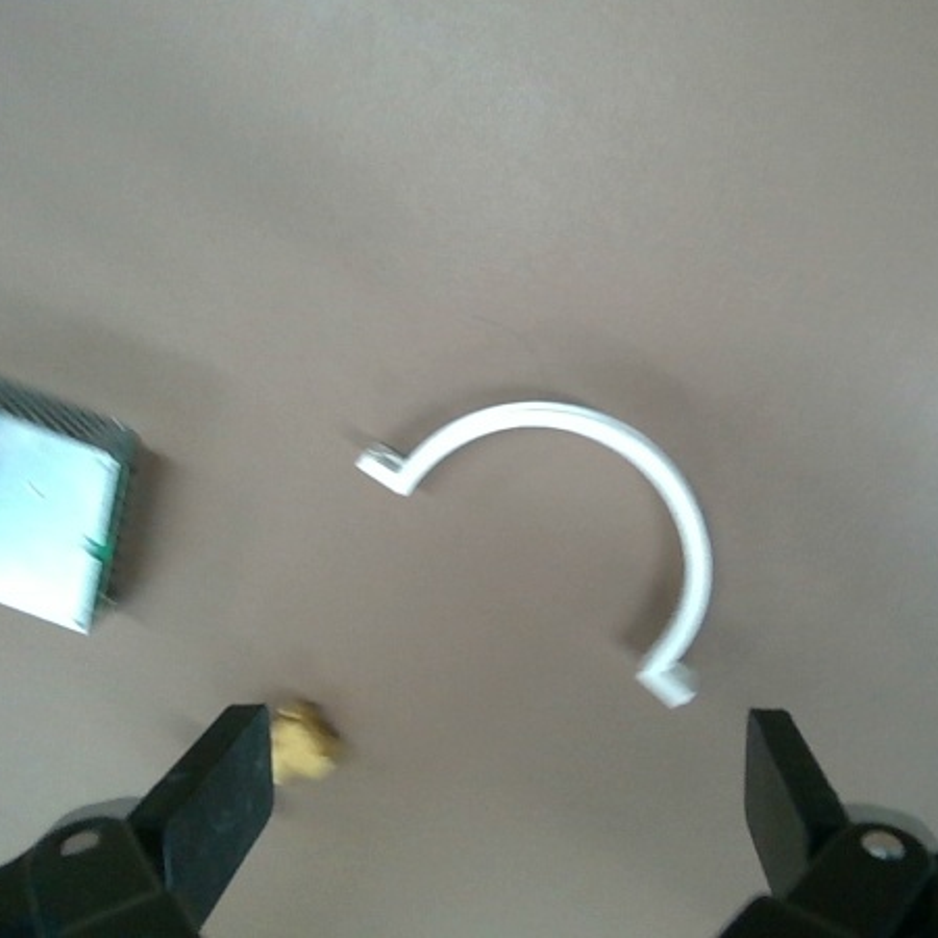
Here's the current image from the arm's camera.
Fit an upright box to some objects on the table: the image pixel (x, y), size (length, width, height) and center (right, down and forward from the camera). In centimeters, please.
white curved plastic part: [661, 670]; [19.6, 9.8, 2.6]; [5.6, 2.1, 39.0] cm

